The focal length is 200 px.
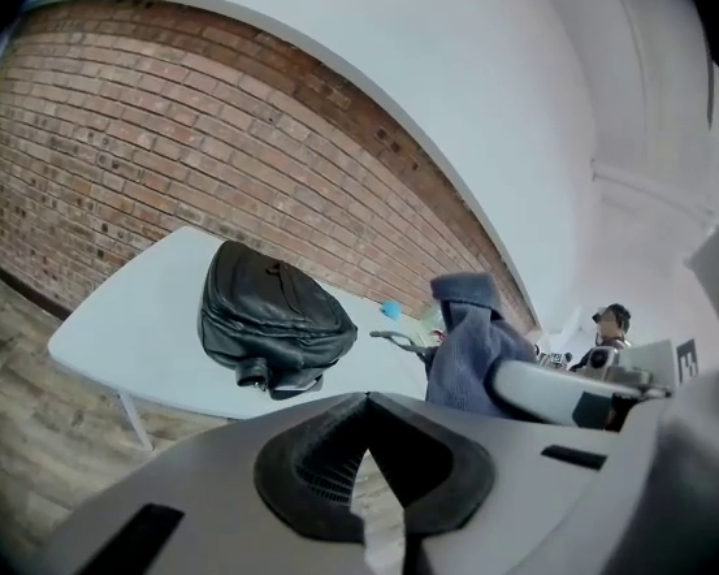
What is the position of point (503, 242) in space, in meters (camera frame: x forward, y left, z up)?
(0.946, -0.805, 0.262)

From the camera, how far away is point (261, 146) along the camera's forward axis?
53.6 centimetres

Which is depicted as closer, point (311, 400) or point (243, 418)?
point (243, 418)

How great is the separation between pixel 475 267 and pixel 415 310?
0.493 m

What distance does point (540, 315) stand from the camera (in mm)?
1785

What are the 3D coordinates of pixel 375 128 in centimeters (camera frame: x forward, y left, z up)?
(62.0, -5.6, 59.1)

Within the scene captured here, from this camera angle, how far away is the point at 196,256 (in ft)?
1.508

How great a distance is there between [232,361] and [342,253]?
63.0 centimetres

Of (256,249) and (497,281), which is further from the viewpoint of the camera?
(497,281)

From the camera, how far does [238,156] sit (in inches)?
20.64

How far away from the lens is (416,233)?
0.899 metres

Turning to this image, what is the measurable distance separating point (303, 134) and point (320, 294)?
55.1 centimetres

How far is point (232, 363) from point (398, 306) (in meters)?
0.785

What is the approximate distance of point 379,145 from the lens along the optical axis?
656mm

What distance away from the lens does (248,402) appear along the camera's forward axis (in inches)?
9.76

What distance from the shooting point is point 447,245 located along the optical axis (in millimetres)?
999

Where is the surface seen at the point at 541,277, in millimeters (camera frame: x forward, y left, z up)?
(1333, -1566, 108)

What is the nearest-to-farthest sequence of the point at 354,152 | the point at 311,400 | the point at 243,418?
the point at 243,418 → the point at 311,400 → the point at 354,152

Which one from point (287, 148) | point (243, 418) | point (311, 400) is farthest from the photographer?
point (287, 148)

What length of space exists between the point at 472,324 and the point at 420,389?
52.1 cm

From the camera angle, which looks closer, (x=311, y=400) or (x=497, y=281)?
(x=311, y=400)

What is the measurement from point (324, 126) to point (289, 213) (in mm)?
331

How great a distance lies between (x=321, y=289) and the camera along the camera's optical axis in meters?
0.512
